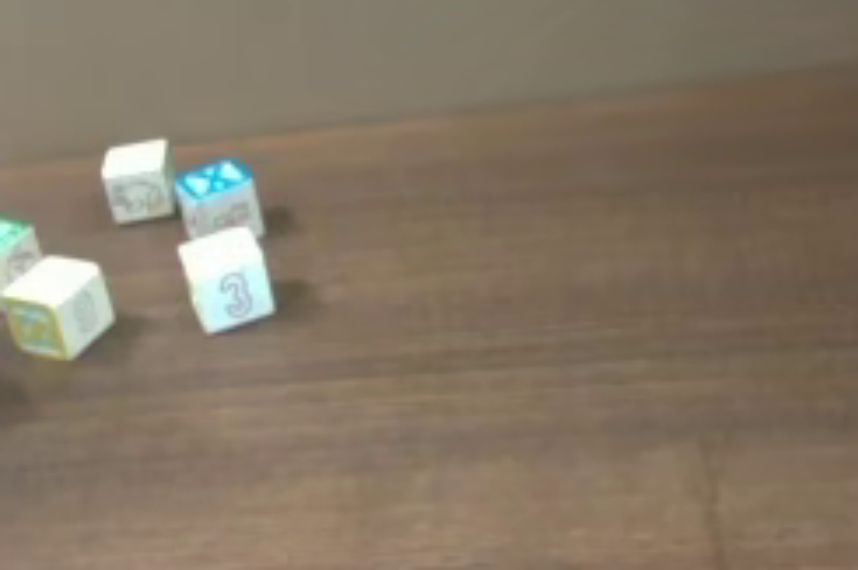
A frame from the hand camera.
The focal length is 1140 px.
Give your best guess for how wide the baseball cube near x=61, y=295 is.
Around 0.046 m across.

